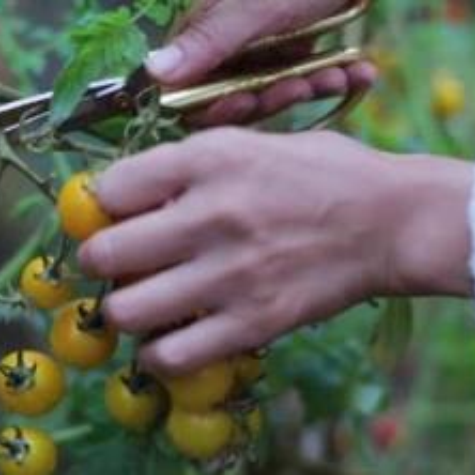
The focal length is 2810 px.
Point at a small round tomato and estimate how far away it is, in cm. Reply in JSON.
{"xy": [28, 381], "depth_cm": 102.3}
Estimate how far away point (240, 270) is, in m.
0.976
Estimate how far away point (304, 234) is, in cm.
98.0
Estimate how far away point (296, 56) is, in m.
1.119
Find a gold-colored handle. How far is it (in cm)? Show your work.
Pixel: (255, 80)
Opposite edges: (161, 105), (360, 52)
Size in pixels = √((360 - 161)² + (105 - 52)²) = 206 px
True size ≈ 7.7 cm
Depth = focal length × true size / size in pixels = 2810 × 7.7 / 206 = 105.0 cm
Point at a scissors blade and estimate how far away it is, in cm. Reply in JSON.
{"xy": [16, 110], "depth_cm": 105.7}
